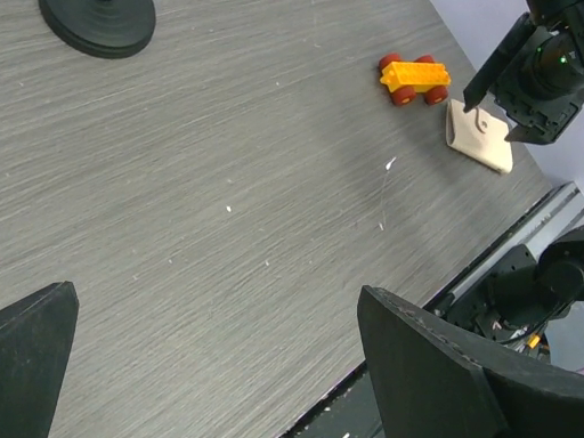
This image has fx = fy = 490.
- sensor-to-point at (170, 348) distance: 382 millimeters.
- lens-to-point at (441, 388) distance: 97 millimeters.
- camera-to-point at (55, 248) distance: 358 millimeters.
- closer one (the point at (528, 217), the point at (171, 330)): The point at (171, 330).
